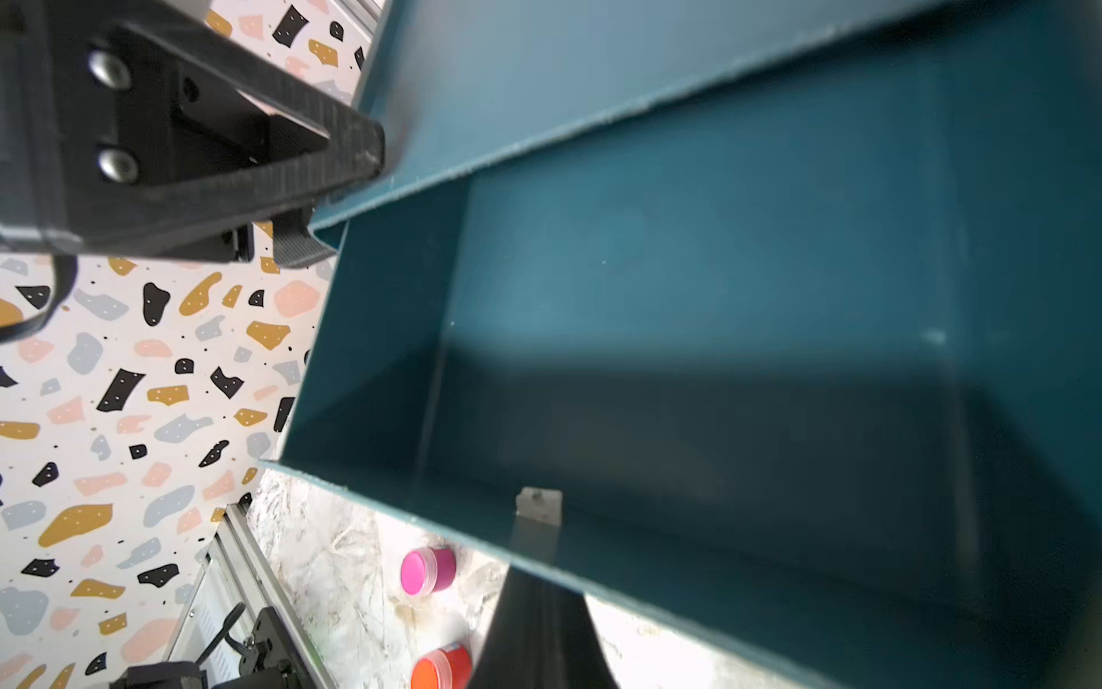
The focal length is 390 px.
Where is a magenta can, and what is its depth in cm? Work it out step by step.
Location: (430, 563)
Edges: (400, 572), (455, 570)
Size in the image = √((455 - 400)² + (572 - 570)²) = 55 px
Actual size ≈ 4.4 cm
Depth = focal length · actual size / size in the image = 390 · 4.4 / 55 = 31.2 cm
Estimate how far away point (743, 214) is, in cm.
10.9
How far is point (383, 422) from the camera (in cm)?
16.0
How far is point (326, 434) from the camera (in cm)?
14.4
